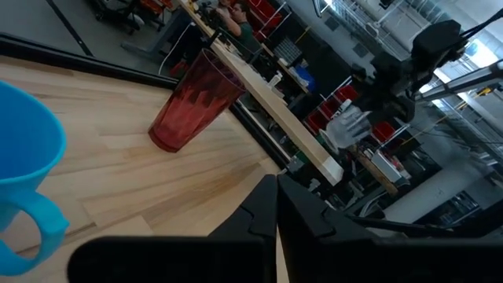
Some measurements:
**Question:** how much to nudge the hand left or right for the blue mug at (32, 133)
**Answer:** 0.166 m left

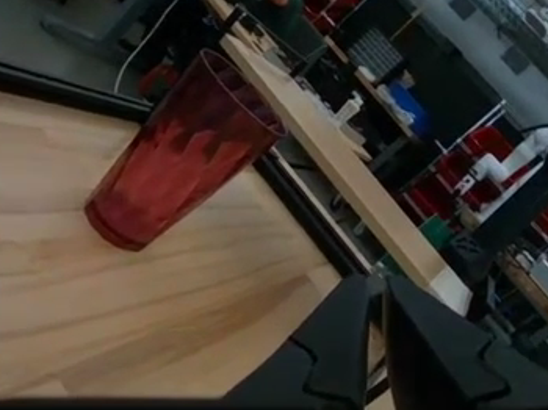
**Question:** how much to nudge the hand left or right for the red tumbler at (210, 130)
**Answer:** 0.099 m left

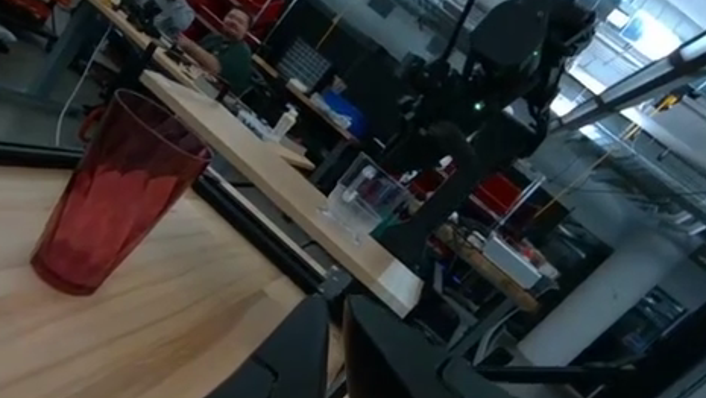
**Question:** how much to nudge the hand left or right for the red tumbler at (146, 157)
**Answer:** 0.119 m left

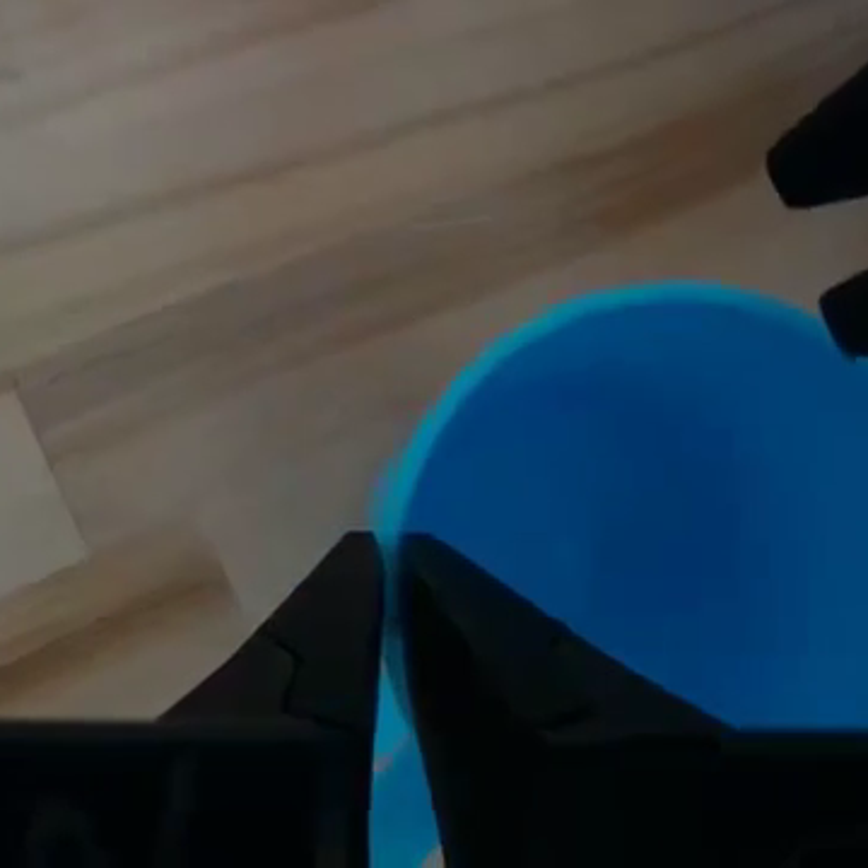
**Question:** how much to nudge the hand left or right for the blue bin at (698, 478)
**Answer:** 0.063 m right

